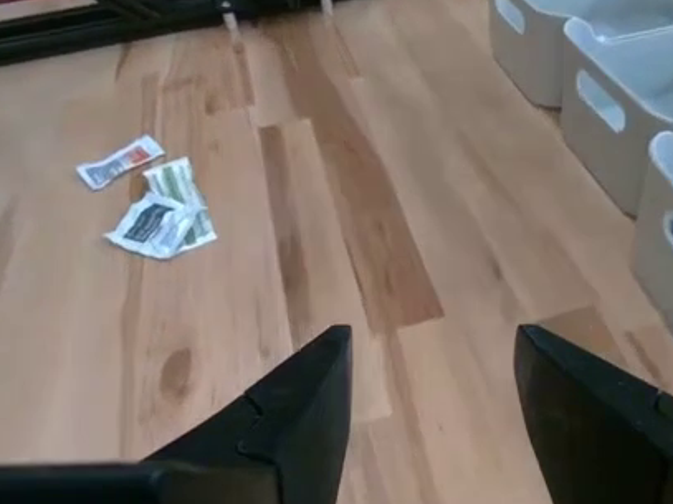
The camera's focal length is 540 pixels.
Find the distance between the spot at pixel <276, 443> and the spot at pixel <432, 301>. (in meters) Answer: 0.257 meters
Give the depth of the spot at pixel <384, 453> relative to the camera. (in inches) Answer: 10.1 inches
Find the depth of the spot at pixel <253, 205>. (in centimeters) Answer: 39.4 centimeters
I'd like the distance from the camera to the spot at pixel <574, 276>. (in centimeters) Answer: 30.7 centimeters
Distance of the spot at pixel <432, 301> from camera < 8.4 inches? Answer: No
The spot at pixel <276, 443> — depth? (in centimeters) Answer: 6.2 centimeters
